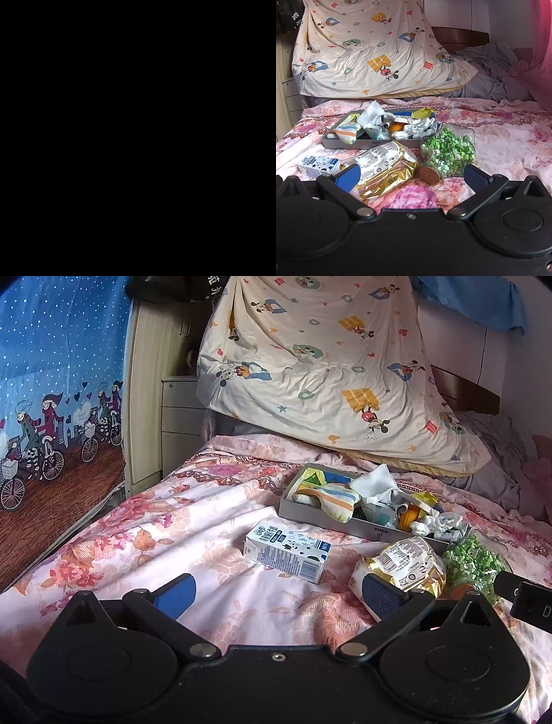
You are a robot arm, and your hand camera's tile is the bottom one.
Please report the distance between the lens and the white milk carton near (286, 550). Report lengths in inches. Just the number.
13.3
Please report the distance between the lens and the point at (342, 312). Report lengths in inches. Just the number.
36.0
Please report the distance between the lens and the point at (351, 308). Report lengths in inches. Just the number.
35.7
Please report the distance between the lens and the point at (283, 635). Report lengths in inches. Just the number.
9.8
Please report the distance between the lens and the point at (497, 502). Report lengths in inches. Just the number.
26.1
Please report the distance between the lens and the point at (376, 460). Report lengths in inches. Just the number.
29.5
